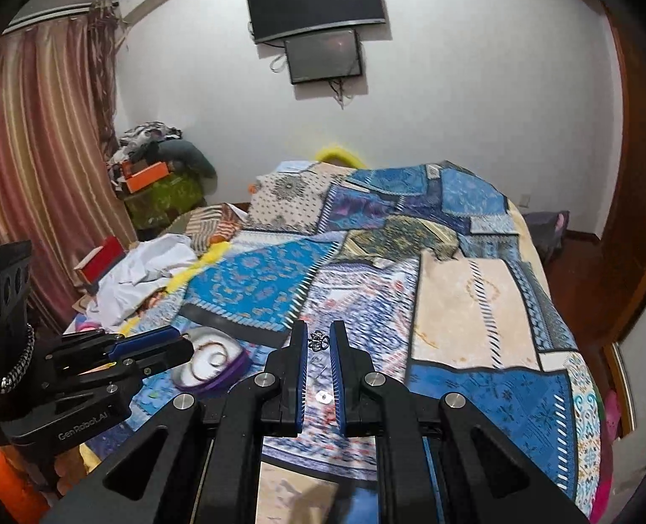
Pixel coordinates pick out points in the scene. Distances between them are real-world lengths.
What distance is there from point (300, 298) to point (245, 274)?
0.13 m

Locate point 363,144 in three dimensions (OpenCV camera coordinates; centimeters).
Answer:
(23.7, -68.6, 139.9)

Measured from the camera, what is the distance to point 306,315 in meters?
0.36

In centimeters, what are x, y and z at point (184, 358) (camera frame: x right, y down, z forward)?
(-9.3, 6.5, 14.9)

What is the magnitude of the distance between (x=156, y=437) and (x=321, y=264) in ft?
1.36

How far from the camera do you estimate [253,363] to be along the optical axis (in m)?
0.30

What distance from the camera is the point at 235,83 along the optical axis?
1.29m

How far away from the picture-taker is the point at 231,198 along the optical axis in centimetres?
181.3

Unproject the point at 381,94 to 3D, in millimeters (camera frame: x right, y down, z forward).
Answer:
(327, -920, 1189)

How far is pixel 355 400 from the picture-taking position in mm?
73

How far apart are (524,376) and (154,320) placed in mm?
574

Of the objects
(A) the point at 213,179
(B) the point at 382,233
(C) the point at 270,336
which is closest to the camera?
(C) the point at 270,336

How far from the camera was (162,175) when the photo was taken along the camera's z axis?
1.34 meters

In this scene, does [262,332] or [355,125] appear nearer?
[262,332]

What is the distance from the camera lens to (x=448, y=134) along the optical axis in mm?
1229

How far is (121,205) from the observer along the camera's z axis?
142.3 centimetres

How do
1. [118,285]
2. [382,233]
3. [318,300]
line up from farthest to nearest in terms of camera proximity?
[118,285] > [382,233] > [318,300]

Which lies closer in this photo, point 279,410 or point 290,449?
point 279,410

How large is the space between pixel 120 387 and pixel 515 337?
1.223 ft

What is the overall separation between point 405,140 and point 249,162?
1.01 meters

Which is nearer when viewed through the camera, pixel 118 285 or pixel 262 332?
pixel 262 332

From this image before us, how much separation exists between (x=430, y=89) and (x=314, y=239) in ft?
3.93

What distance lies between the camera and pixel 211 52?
115.6 cm
